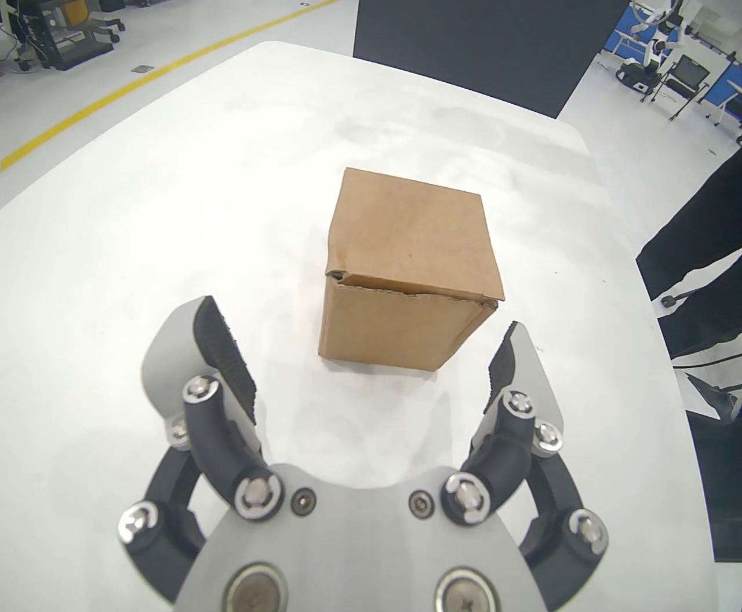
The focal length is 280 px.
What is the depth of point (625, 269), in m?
0.275
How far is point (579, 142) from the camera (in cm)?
43.6
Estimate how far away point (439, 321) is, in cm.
13.6
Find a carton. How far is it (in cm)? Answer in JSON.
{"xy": [410, 273], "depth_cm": 11.6}
